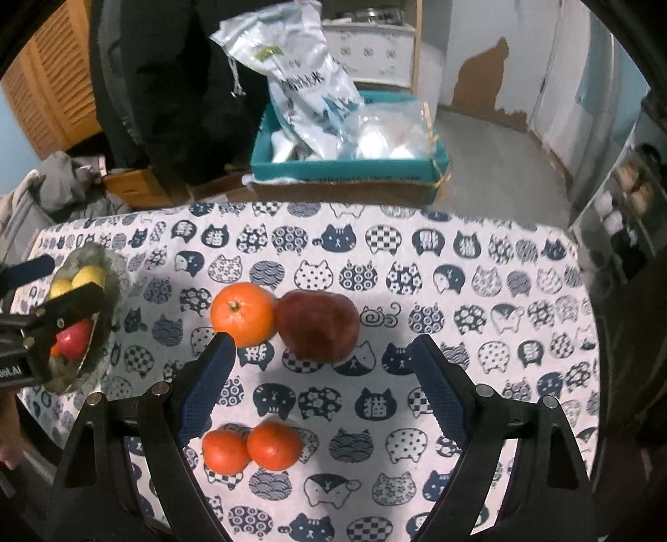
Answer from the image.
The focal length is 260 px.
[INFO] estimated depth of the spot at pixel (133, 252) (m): 0.311
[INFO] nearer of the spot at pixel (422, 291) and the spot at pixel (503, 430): spot at pixel (503, 430)
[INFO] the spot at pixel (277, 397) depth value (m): 0.223
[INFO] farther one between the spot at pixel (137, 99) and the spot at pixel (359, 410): spot at pixel (137, 99)
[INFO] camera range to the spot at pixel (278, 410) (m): 0.217
